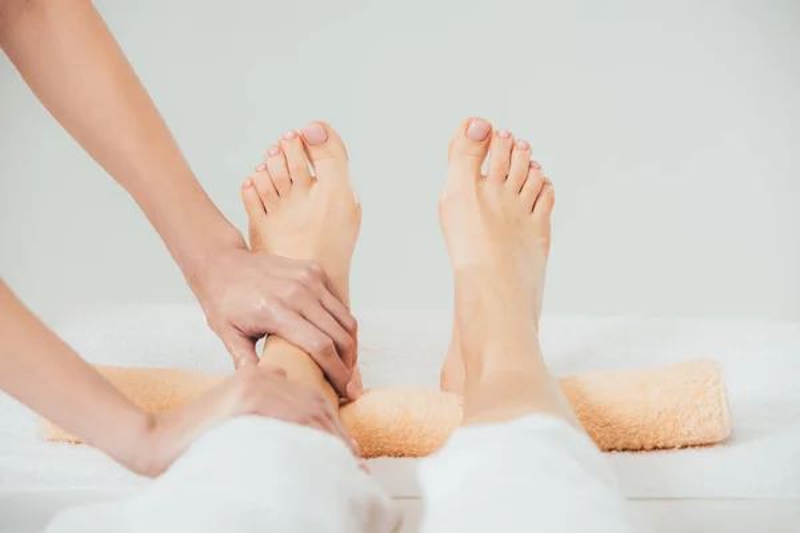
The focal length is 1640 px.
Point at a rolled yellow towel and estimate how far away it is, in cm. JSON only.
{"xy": [436, 415], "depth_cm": 143.9}
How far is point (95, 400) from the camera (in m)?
1.303
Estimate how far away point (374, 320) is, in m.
1.765
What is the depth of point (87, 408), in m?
1.301
